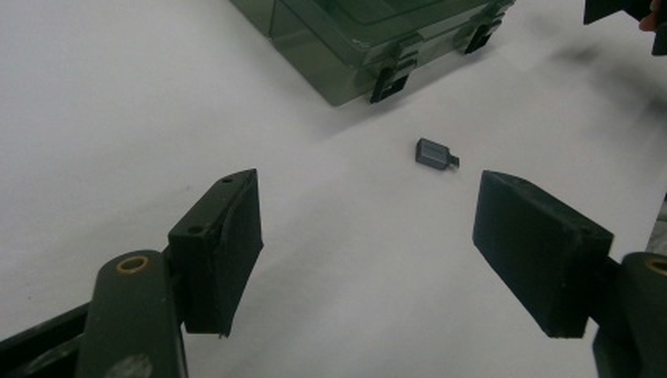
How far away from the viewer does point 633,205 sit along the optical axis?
0.244m

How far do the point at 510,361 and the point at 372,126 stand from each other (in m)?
0.139

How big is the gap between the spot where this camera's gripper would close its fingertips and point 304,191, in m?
0.062

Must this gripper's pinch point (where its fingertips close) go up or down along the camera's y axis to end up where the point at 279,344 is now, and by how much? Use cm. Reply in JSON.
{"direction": "down", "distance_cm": 5.8}

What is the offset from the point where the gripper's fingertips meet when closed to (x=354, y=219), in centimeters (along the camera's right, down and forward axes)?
(0.1, 1.3, 5.7)

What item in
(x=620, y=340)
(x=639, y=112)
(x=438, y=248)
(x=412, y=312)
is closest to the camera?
(x=620, y=340)

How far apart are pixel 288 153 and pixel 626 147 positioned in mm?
288

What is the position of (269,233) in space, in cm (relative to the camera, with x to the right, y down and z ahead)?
(-2.8, 2.0, 15.2)

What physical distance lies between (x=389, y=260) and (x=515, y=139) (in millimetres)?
146

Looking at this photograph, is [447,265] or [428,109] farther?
[428,109]

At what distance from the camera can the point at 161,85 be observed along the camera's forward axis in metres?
0.174

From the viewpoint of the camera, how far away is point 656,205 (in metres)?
0.253

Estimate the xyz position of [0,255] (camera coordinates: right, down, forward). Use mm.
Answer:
(-116, 23, 119)

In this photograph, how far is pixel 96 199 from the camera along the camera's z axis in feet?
0.451

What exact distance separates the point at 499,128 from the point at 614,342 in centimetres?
20.5

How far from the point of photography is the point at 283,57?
0.694 ft

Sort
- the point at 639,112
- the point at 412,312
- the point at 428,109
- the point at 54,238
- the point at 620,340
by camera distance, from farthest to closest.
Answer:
the point at 639,112
the point at 428,109
the point at 412,312
the point at 54,238
the point at 620,340

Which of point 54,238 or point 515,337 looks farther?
point 515,337

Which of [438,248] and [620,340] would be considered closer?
[620,340]

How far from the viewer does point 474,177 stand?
209mm

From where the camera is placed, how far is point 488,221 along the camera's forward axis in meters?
0.097

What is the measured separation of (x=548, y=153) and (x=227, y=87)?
8.75 inches

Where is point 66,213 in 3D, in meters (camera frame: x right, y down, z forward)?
(-0.104, 0.009, 0.132)

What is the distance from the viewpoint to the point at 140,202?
0.142 meters

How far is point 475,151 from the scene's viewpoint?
22.2 cm

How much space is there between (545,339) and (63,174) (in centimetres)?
23.1

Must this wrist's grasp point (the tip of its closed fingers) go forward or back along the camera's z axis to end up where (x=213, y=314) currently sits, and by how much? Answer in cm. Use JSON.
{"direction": "back", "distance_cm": 4.3}
